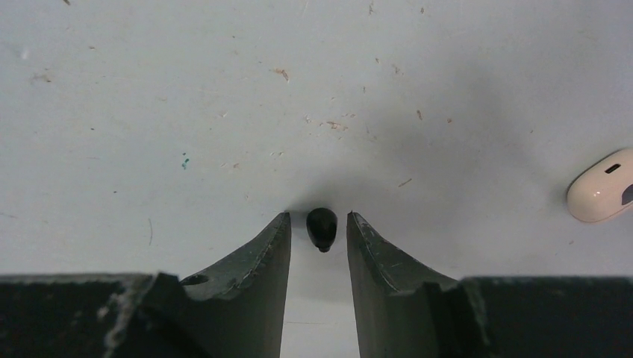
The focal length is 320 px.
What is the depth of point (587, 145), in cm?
19.3
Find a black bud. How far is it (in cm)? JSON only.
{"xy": [322, 220], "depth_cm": 15.0}
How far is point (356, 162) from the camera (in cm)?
14.3
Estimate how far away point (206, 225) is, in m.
0.139
